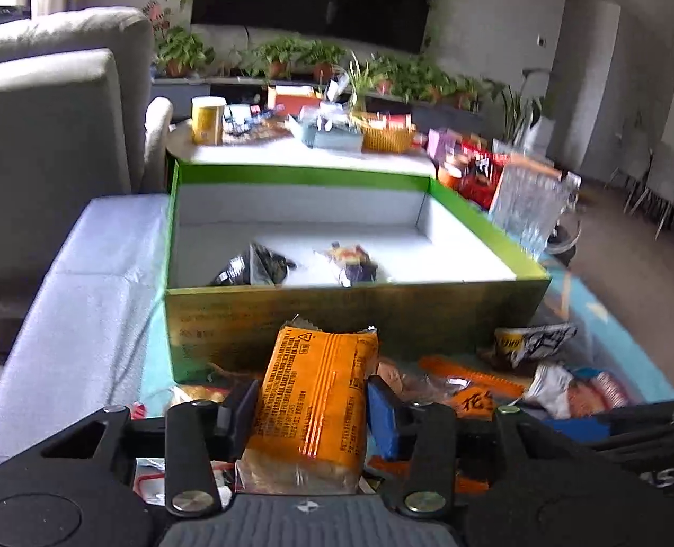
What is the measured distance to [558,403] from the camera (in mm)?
233

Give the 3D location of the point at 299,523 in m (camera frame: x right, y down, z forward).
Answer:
(-0.005, 0.039, 0.053)

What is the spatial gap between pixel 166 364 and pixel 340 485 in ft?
0.52

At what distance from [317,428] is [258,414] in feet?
0.07

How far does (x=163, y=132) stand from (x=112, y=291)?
26.45 inches

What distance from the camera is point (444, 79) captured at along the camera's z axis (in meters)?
2.52

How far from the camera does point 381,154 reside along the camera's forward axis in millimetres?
1087

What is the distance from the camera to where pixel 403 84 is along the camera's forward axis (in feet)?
8.20

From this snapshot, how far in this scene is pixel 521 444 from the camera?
76mm

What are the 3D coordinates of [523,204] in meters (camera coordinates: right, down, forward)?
(0.213, -0.080, 0.413)

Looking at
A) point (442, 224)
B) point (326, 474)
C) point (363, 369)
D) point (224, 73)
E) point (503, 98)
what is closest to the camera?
point (326, 474)

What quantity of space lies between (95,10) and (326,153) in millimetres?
658

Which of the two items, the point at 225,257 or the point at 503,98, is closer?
the point at 225,257

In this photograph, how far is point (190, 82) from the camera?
2030mm

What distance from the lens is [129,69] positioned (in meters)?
0.49

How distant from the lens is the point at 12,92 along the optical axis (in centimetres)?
33.4

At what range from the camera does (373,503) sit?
0.194ft

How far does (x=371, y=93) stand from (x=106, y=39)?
2225 mm

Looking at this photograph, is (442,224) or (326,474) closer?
(326,474)

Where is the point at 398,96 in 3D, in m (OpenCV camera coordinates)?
(0.429, -1.204, 2.489)

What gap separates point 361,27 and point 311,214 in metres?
2.49

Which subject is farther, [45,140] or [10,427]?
[45,140]

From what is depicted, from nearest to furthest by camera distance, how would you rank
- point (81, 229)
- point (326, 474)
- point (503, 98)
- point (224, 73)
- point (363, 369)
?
1. point (326, 474)
2. point (363, 369)
3. point (81, 229)
4. point (224, 73)
5. point (503, 98)
